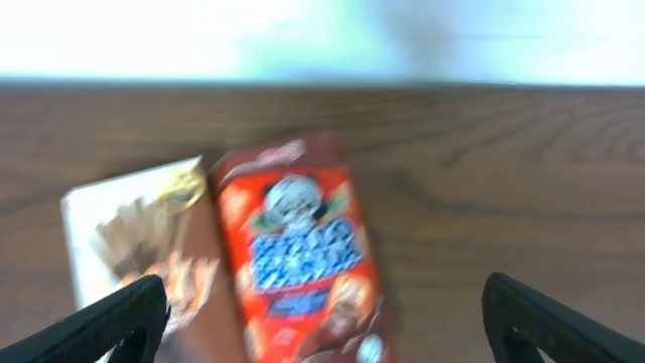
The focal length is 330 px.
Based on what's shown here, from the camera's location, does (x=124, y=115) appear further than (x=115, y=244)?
Yes

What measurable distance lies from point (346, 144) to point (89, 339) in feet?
0.63

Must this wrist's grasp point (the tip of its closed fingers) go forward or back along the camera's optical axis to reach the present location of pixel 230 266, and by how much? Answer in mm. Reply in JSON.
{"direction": "forward", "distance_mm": 91}

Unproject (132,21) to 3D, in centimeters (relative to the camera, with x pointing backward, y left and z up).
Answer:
(-22.2, 12.9, 10.9)

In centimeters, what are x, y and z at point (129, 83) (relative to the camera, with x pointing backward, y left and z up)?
(-22.3, 13.1, 6.7)

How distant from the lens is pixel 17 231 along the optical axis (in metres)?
0.19

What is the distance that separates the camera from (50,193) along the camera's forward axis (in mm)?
202

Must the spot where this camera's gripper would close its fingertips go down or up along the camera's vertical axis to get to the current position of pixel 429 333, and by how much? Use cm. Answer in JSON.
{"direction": "down", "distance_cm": 6.5}

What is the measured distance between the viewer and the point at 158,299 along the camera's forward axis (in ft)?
0.30

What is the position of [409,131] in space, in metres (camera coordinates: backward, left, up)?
(-0.244, -0.067, 0.036)

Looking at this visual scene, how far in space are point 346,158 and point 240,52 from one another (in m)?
0.11

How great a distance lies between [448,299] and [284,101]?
0.586ft

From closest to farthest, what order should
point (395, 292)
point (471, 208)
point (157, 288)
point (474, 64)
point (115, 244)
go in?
1. point (157, 288)
2. point (115, 244)
3. point (395, 292)
4. point (471, 208)
5. point (474, 64)

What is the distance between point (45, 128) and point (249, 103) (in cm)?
13.2

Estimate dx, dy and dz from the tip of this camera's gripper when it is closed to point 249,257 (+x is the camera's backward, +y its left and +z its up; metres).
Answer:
(-0.085, 0.038, -0.008)

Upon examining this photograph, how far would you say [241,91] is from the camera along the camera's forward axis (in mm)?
234

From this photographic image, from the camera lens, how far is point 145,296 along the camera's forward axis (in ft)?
0.28

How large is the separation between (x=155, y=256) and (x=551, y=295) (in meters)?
0.26

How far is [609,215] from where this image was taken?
250 mm

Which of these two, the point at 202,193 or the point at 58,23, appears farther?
the point at 58,23

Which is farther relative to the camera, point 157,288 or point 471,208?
point 471,208

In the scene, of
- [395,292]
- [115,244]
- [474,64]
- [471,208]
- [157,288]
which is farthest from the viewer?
[474,64]

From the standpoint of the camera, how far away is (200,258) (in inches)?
7.11

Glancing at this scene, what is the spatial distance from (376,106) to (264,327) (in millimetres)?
167

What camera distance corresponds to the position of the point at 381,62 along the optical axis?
0.26m

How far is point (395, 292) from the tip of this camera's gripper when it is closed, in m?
0.14

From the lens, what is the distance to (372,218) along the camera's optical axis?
224mm
